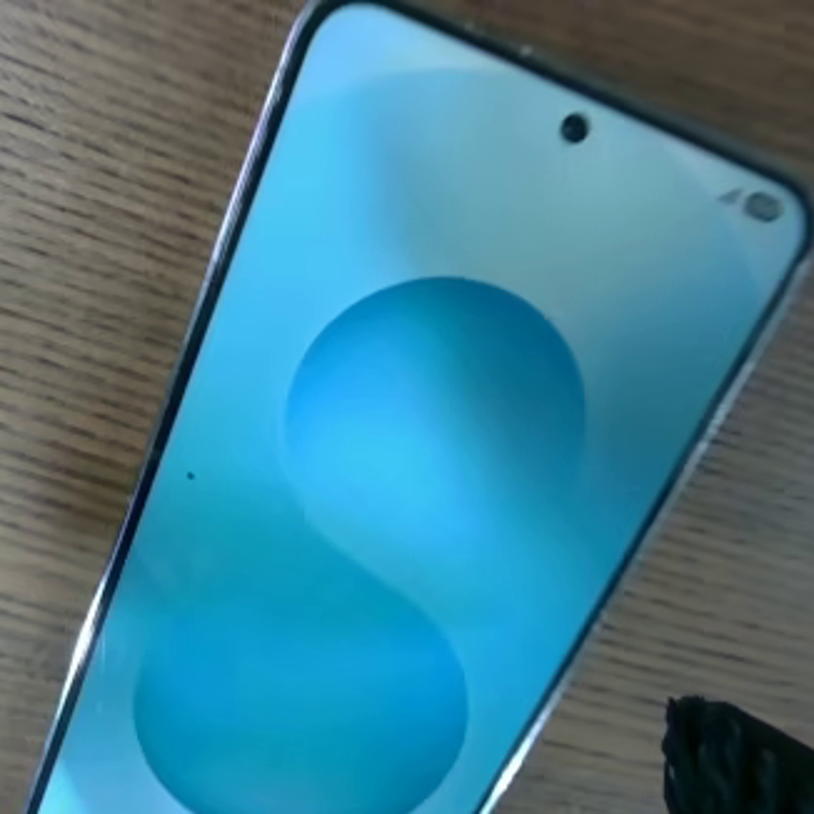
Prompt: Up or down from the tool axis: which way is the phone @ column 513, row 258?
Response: Up

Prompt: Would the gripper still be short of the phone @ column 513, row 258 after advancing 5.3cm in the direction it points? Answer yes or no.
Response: No

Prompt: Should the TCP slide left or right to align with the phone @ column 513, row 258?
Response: right

